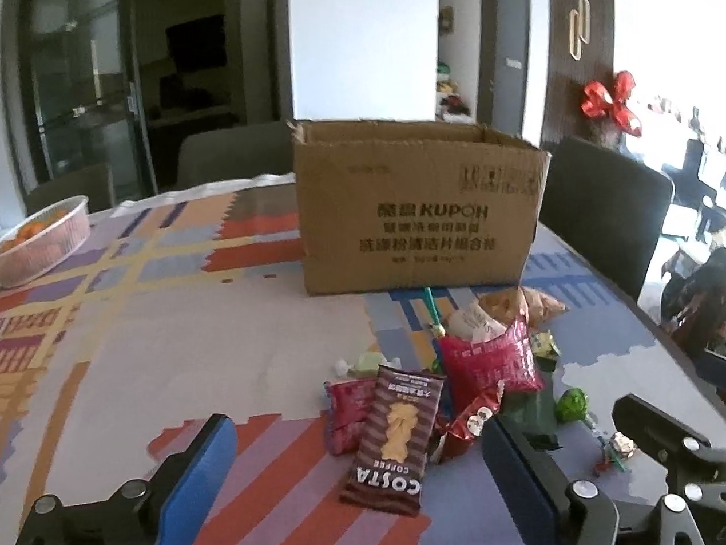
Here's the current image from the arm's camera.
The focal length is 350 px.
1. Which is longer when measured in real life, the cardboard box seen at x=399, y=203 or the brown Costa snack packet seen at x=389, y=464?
cardboard box
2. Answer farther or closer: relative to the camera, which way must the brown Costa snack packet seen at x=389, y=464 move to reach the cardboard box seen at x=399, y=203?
farther
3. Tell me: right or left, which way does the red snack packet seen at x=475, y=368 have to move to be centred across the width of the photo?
left
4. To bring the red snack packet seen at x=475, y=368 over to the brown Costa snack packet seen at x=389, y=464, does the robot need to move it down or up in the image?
down
